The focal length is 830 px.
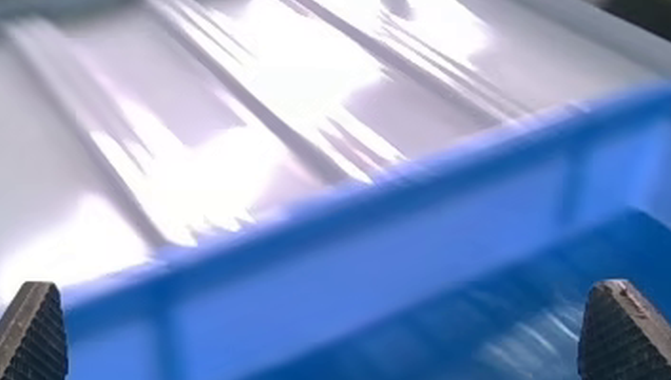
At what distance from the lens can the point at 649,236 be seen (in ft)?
1.426

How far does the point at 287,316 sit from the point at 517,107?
258 mm

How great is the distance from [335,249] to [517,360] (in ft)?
0.350

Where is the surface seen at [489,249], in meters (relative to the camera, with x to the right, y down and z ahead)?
(0.072, 0.029, 0.395)

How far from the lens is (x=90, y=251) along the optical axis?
1.325 feet

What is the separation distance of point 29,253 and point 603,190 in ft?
0.937

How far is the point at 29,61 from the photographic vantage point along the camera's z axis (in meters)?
0.563

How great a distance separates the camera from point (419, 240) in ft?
1.191

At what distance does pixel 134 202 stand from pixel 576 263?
0.753 ft

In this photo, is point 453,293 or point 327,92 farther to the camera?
point 327,92

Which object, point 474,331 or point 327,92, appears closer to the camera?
point 474,331

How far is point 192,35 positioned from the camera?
593 mm

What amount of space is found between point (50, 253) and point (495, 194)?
0.700 feet

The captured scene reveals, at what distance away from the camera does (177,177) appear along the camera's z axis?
0.461 m

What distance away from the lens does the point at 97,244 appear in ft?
1.348

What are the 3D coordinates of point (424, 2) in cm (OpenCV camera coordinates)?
(6.8, -14.4, 66.2)

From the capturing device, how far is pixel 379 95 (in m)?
0.543

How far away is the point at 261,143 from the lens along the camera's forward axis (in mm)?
496

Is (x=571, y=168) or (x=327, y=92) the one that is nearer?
(x=571, y=168)

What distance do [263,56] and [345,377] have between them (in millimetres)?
283

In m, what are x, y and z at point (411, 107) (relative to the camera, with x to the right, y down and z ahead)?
(0.047, -0.051, 0.534)
